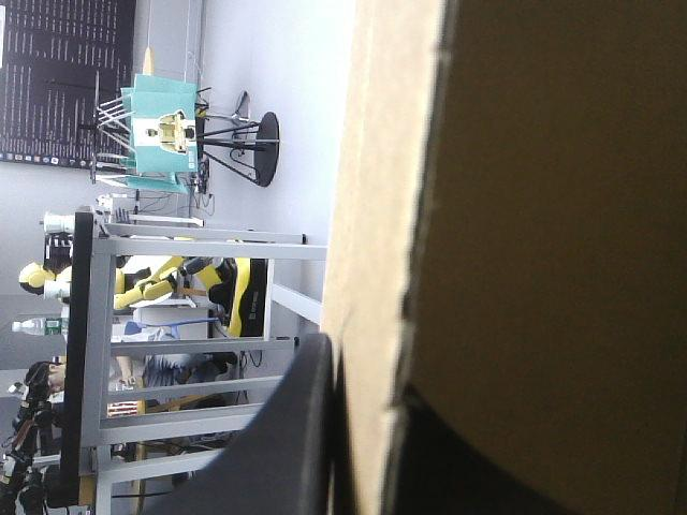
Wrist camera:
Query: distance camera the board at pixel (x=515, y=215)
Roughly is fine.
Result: Approx. 8cm
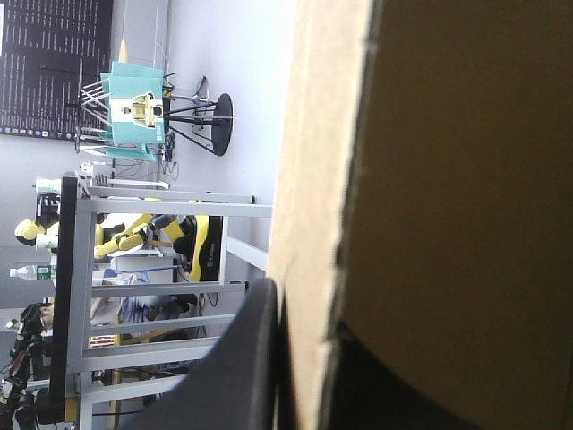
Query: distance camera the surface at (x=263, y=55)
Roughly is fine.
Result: Approx. 290cm
